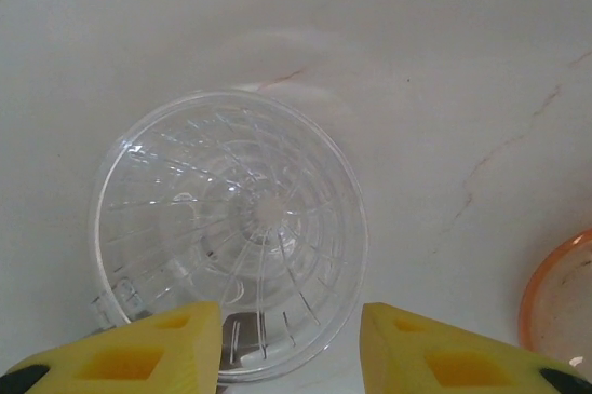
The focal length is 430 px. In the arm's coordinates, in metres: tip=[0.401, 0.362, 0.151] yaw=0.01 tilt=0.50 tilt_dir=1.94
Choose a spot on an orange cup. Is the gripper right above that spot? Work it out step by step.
Orange cup: pixel (586, 295)
Spot straight below the gripper: (338, 236)
Error right in the picture ≈ 0.118 m
Error up in the picture ≈ -0.024 m
Picture right, in the arm's axes = (cos(yaw), sin(yaw)) = (cos(0.01), sin(0.01)) = (1.000, 0.010)
Picture up, in the arm's axes = (-sin(yaw), cos(yaw)) = (-0.010, 1.000)
Move = error right × picture right + error up × picture up = 0.118 × (1.000, 0.010) + (-0.024) × (-0.010, 1.000) = (0.118, -0.023) m
Goal = tip + move = (0.401, 0.362) + (0.118, -0.023) = (0.519, 0.339) m
Distance to move = √(0.118² + (-0.023)²) = 0.120 m
Lined up (within 0.02 m)? 0.120 ≥ 0.02, so no
